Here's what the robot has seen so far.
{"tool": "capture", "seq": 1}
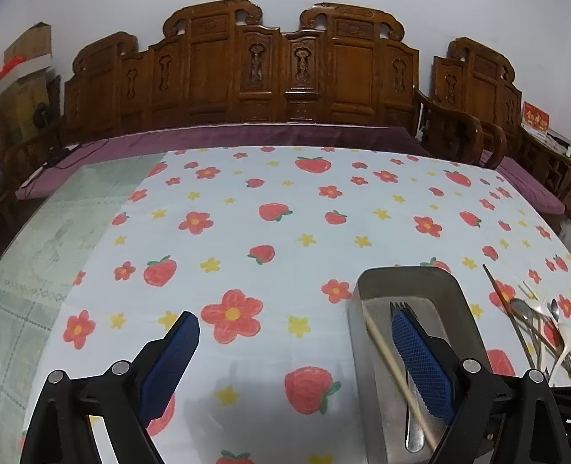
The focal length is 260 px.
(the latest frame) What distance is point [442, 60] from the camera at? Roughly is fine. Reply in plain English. 971 mm or so.
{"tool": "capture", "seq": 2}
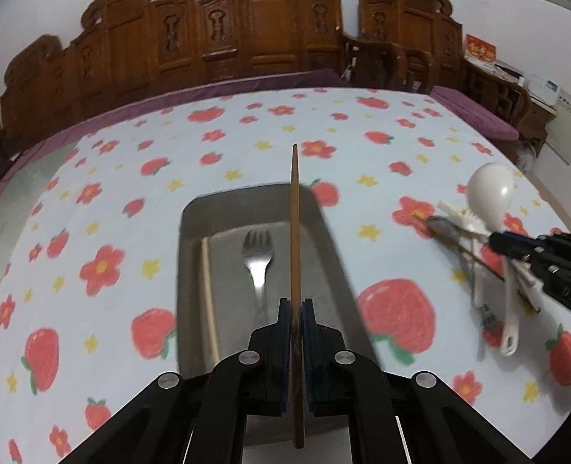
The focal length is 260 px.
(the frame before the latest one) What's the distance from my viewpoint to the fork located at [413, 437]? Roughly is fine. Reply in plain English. About 160 mm.
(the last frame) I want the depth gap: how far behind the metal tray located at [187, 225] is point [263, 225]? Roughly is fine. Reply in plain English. Point [263, 225] is farther by 48 mm.
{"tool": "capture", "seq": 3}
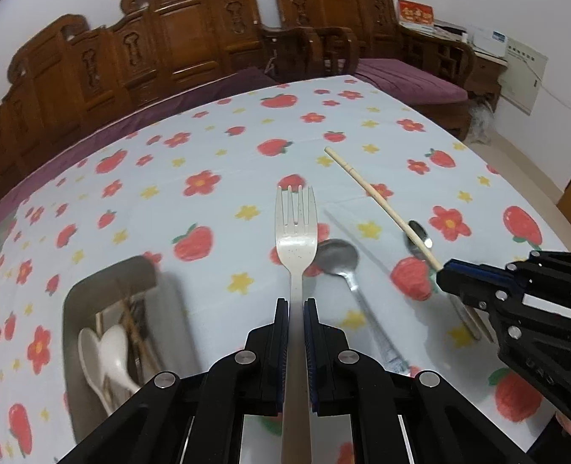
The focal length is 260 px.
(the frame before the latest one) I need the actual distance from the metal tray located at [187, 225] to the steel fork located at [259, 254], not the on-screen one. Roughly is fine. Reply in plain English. Best guess: 72 mm.
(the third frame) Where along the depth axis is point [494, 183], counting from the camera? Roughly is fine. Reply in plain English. Approximately 312 mm.
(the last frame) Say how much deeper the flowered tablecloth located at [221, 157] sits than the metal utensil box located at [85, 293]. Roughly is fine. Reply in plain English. by 182 mm
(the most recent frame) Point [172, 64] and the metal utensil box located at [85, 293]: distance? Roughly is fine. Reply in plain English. approx 1113 mm
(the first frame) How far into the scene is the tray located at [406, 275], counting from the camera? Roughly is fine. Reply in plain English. Looks like 263 mm.
